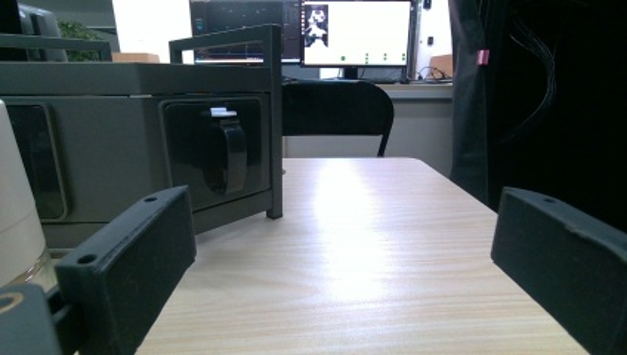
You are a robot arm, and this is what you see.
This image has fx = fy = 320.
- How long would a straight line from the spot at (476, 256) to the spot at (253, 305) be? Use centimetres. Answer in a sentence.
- The actual distance between the spot at (476, 256) and the spot at (253, 305) is close to 13 centimetres.
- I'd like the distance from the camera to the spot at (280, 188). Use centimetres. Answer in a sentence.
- Measured from the camera, the spot at (280, 188) is 24 centimetres away.
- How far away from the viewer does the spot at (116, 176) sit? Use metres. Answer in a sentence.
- The spot at (116, 176) lies at roughly 0.17 metres from the camera.
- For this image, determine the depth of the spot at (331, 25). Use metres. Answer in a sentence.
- The estimated depth of the spot at (331, 25) from the camera is 1.74 metres.
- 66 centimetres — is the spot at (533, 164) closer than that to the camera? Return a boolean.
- false
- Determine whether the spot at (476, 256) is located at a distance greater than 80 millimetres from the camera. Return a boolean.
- true
